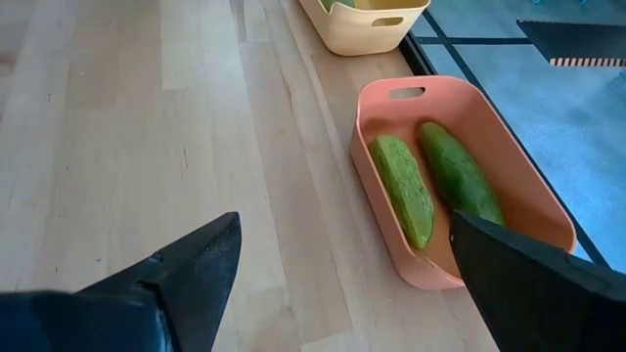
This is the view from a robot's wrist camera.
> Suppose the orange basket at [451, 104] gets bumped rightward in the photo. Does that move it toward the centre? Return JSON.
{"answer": "no"}
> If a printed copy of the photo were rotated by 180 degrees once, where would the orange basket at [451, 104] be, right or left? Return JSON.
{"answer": "left"}
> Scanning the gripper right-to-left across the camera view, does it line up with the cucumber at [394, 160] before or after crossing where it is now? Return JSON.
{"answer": "before"}
